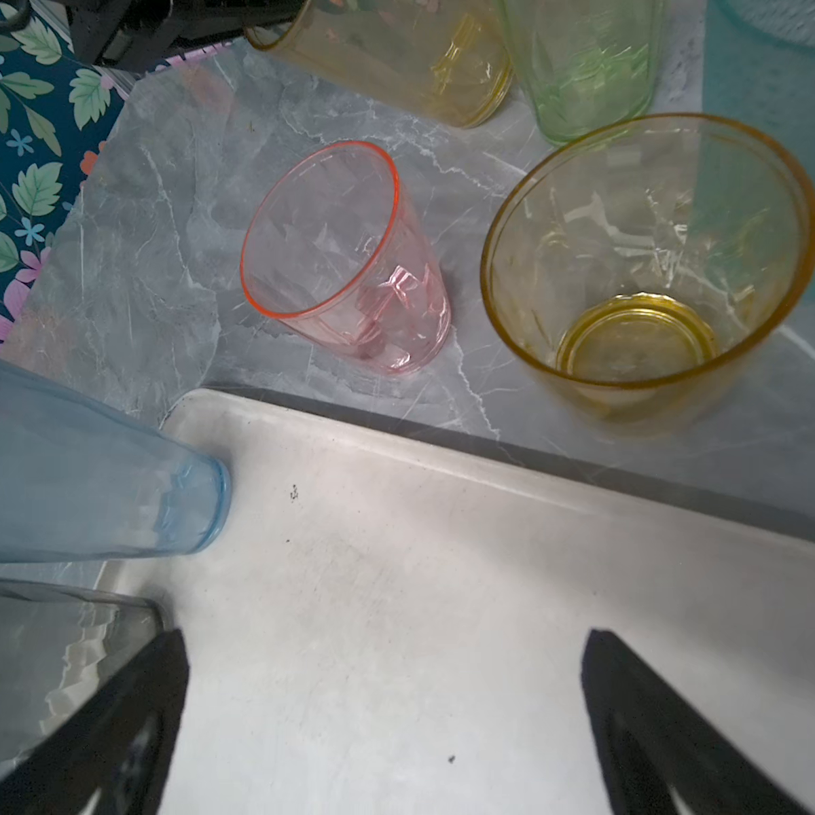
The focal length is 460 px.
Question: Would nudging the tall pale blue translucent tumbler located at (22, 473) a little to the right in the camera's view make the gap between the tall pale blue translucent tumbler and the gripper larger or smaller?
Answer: Smaller

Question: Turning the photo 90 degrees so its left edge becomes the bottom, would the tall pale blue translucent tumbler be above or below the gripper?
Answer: Below

